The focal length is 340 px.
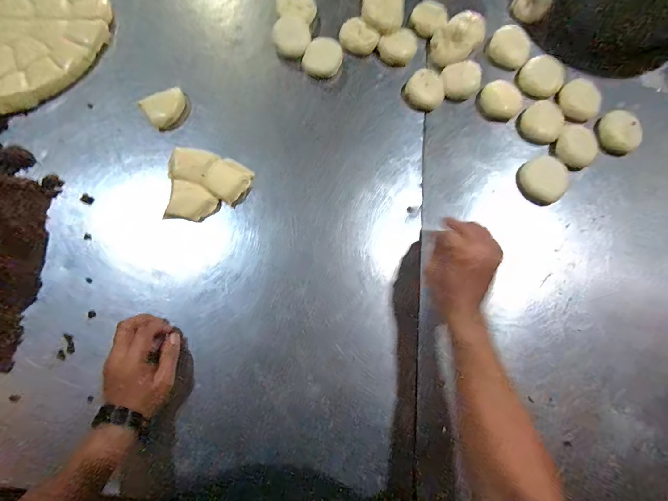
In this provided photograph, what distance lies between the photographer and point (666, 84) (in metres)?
0.58

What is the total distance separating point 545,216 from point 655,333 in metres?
0.21

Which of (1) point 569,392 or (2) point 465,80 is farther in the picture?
(2) point 465,80

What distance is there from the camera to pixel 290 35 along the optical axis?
0.54 m

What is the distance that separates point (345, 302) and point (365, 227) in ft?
0.37

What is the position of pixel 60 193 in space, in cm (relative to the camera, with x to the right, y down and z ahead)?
(-40.3, -8.5, 50.6)

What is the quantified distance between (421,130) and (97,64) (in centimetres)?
53.0

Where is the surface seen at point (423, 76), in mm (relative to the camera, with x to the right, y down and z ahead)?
(139, -273, 536)

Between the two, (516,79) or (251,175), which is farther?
(516,79)

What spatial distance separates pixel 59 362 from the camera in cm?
46.2

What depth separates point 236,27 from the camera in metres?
0.57

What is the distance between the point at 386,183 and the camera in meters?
0.52

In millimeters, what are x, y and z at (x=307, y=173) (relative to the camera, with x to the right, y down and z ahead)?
(-40, -116, 520)

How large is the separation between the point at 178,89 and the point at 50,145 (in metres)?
0.22

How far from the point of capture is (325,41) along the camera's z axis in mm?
547

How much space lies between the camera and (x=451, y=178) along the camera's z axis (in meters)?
0.53

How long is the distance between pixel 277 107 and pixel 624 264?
0.56 meters

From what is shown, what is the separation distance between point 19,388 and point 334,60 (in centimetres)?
64.6

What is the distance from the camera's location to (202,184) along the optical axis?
0.49m

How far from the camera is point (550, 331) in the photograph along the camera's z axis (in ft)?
1.57
